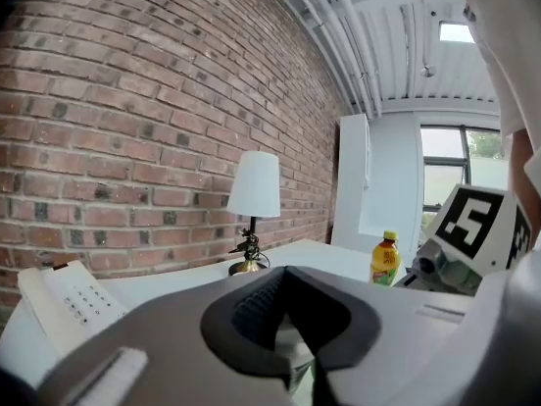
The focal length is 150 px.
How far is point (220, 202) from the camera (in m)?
0.507
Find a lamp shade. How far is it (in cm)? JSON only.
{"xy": [255, 195], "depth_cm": 37.5}
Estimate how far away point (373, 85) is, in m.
1.524
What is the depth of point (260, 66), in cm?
58.5
